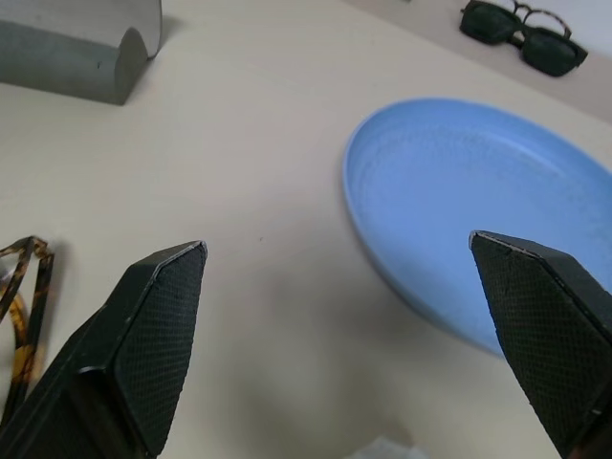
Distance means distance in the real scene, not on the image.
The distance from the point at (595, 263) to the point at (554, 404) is 19.1cm.
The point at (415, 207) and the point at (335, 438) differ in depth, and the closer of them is the point at (335, 438).
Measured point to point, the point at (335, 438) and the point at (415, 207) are 13.1cm apart.
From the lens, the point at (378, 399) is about 14.3cm away.
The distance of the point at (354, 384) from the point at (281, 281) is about 5.3cm.
